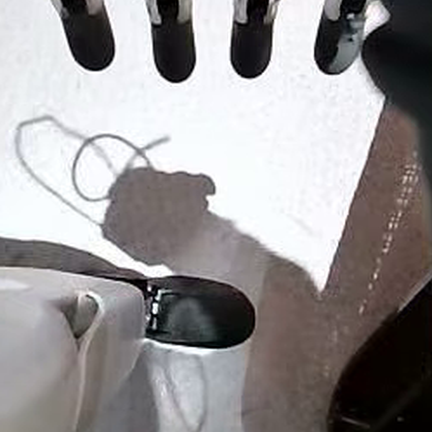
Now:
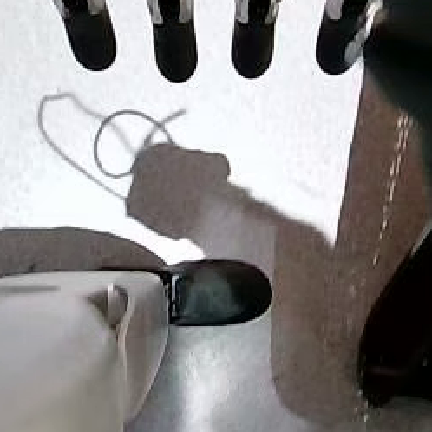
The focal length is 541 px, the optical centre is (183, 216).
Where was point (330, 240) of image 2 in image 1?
[320, 281]
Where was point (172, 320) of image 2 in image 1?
[149, 333]
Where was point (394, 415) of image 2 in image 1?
out of view
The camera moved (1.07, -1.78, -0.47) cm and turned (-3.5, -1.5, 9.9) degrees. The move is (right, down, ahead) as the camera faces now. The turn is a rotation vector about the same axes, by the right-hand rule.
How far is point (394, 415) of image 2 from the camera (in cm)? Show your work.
Same point in image 1: out of view, so can't triangulate
Estimated depth ~ 56.0 cm
